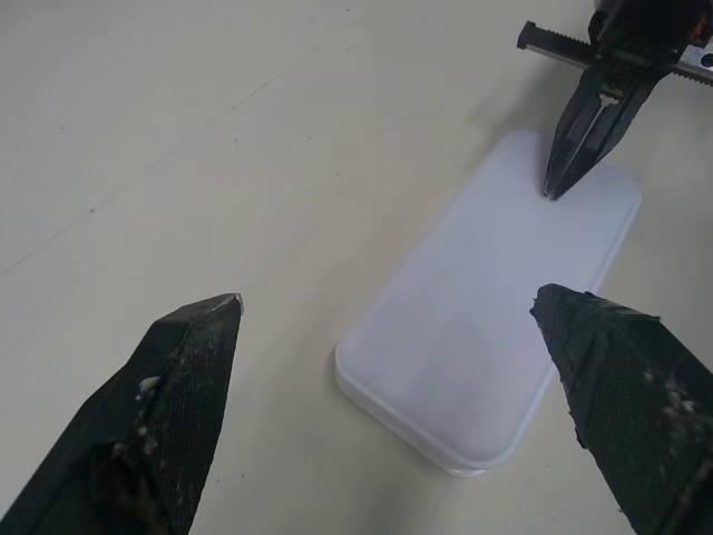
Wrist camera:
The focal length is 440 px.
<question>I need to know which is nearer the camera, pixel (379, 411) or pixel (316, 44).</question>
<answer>Pixel (379, 411)</answer>
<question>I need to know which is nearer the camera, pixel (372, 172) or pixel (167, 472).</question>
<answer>Pixel (167, 472)</answer>
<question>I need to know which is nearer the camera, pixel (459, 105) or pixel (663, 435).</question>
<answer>Pixel (663, 435)</answer>
